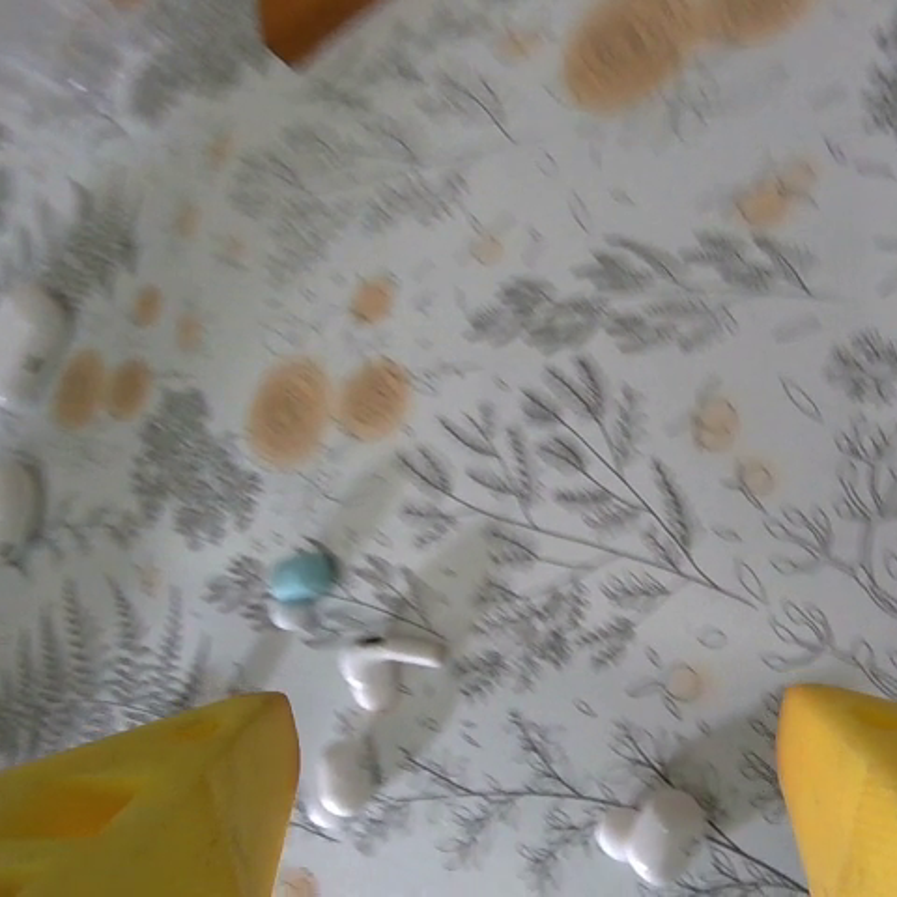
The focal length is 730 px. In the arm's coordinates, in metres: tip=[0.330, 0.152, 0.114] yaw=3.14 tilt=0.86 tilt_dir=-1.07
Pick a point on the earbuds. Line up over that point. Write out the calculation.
Earbuds: pixel (384, 664)
Going straight down, the gripper lands at: (735, 691)
Error right in the picture: about -0.102 m
Error up in the picture: about 0.008 m
Picture right, in the arm's axes = (cos(yaw), sin(yaw)) = (cos(3.14), sin(3.14)) = (-1.000, 0.002)
Picture up, in the arm's axes = (-sin(yaw), cos(yaw)) = (-0.002, -1.000)
Move = error right * picture right + error up * picture up = -0.102 * (-1.000, 0.002) + 0.008 * (-0.002, -1.000) = (0.102, -0.008) m
Goal = tip + move = (0.330, 0.152) + (0.102, -0.008) = (0.432, 0.144) m
Length of the move = sqrt(0.102^2 + (-0.008)^2) = 0.102 m
Lined up before moving (within 0.02 m)? 0.102 >= 0.02, so no
